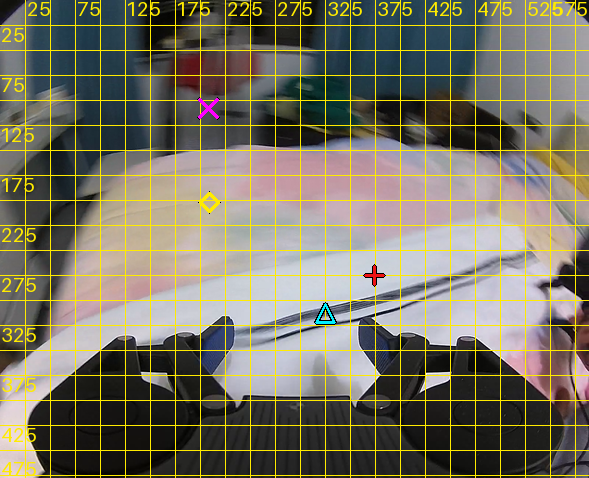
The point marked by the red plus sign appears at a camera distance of 36cm.
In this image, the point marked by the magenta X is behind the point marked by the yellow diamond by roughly 97cm.
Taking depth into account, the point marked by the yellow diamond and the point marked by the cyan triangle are 31cm apart.
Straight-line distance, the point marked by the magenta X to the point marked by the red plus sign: 159cm.
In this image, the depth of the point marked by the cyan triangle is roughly 31cm.
